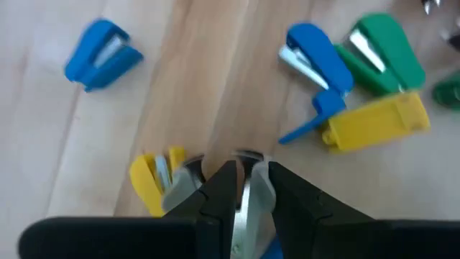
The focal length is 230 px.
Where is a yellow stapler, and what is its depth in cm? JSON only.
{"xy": [387, 119], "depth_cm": 9.4}
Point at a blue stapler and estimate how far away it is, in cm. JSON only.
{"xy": [104, 57], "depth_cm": 12.6}
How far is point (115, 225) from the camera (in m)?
0.035
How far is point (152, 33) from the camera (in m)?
0.136
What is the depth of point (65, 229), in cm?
3.5
